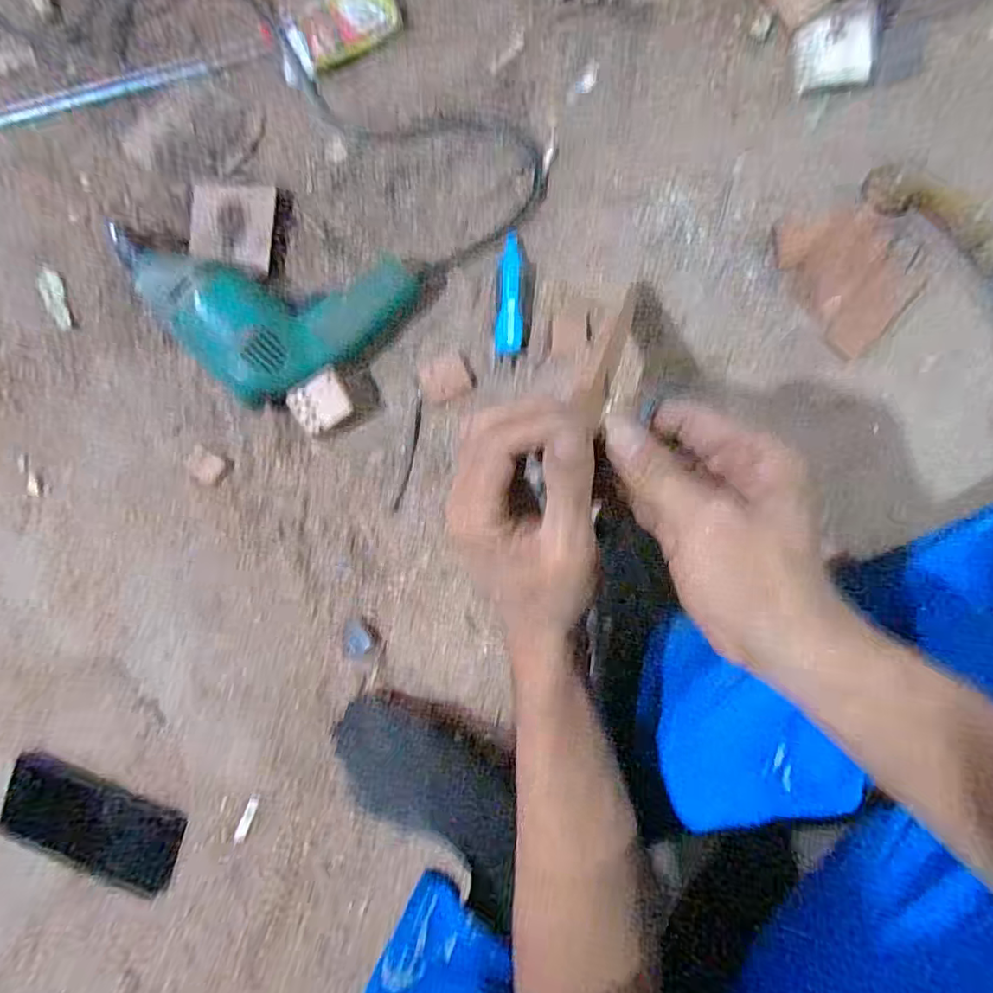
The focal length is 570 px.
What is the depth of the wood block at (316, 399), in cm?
48.1
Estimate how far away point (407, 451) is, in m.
0.489
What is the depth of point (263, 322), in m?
0.451
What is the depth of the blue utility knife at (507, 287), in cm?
47.2
